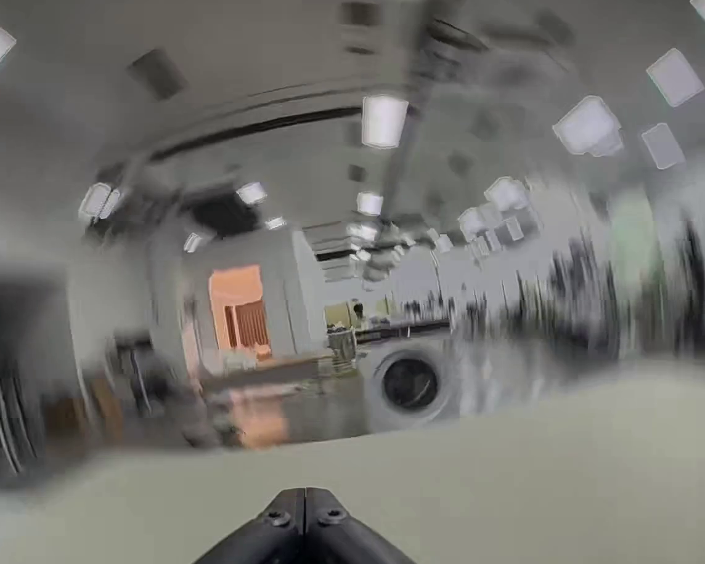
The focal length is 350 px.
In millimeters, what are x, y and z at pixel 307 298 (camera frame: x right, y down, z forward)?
(-935, 346, 7208)

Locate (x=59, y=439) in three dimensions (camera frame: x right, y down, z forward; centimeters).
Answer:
(-402.2, 204.5, 328.6)

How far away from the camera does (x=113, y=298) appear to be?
5298mm

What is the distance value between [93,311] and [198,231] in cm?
309.9

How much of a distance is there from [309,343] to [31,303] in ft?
17.442

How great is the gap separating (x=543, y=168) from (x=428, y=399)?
668.7cm

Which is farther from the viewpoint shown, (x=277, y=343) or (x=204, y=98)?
(x=277, y=343)

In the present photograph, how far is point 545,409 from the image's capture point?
2.747 feet

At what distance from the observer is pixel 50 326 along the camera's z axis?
4.089 m

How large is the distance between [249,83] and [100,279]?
4.342 metres

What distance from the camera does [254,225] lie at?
23.143ft

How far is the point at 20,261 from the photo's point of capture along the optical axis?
3333 mm

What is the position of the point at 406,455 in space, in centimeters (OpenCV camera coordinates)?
(13.5, 39.5, 73.6)

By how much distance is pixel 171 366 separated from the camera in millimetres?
5991

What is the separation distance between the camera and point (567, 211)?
654.4 cm

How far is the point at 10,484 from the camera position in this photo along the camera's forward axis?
1672 mm

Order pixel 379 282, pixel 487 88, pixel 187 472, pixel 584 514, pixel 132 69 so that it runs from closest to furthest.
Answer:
pixel 584 514, pixel 187 472, pixel 487 88, pixel 132 69, pixel 379 282

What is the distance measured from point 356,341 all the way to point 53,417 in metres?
5.126

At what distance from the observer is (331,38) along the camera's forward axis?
4792mm

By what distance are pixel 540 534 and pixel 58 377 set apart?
614.8 centimetres

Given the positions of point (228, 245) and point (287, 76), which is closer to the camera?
point (287, 76)

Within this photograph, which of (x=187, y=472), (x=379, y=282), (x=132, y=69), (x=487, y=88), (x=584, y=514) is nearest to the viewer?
(x=584, y=514)

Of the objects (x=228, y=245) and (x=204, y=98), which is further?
(x=228, y=245)
